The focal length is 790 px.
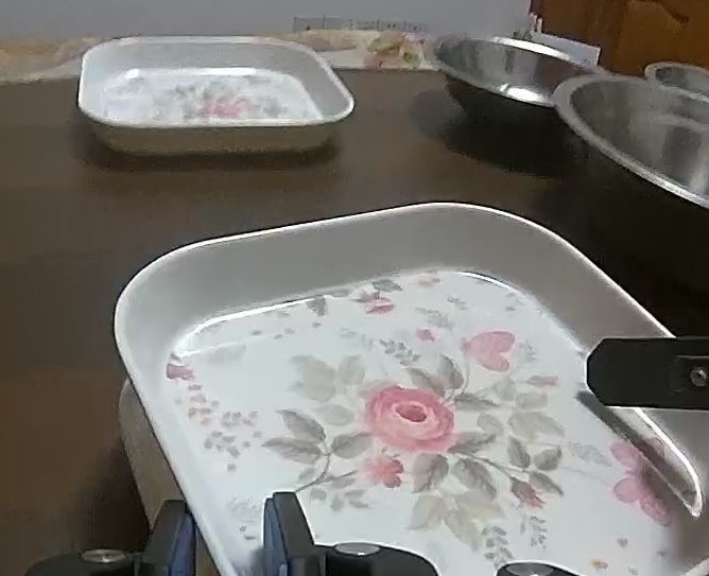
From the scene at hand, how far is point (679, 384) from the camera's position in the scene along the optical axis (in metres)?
0.215

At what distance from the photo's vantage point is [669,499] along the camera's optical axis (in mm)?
204

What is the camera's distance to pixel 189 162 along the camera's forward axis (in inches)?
15.70

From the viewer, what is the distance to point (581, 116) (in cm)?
40.0

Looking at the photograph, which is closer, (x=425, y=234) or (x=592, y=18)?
(x=425, y=234)

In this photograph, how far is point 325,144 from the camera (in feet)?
1.436

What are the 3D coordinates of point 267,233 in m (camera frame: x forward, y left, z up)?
(0.232, 0.025, 0.016)

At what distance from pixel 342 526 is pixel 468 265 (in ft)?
0.383

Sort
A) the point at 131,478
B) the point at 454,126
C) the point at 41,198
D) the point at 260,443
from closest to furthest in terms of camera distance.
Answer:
the point at 260,443, the point at 131,478, the point at 41,198, the point at 454,126

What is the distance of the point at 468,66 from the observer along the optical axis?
51.9 centimetres

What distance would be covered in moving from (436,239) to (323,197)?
0.431ft

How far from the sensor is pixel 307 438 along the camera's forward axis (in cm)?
19.8

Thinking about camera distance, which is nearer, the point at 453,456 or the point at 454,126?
the point at 453,456

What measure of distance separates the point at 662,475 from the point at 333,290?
0.115 meters

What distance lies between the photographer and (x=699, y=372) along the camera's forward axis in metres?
0.212

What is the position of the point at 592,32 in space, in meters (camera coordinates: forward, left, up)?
(2.143, -0.706, 0.738)

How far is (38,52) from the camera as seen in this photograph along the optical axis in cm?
132.0

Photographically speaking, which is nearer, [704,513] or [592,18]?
[704,513]

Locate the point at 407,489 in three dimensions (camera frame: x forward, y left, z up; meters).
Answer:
(0.191, -0.014, -0.049)

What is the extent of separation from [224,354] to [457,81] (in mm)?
291

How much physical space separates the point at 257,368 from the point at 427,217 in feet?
0.259

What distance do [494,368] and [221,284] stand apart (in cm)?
8.5

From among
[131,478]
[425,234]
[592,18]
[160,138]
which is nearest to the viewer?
[131,478]
